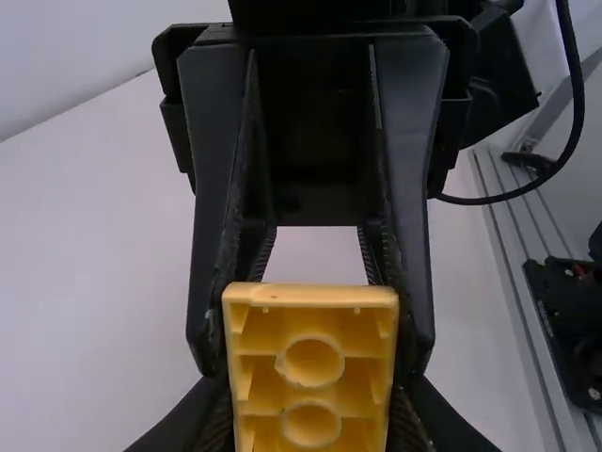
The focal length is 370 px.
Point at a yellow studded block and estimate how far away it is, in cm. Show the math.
Location: (312, 347)
Edges: (229, 367), (392, 367)
Apparent size = 392 - 229 = 163 px
Physical size ≈ 3.1 cm
Depth = focal length · physical size / apparent size = 370 · 3.1 / 163 = 7.0 cm
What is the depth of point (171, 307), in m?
0.343
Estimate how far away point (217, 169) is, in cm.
8.1
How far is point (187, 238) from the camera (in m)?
0.412
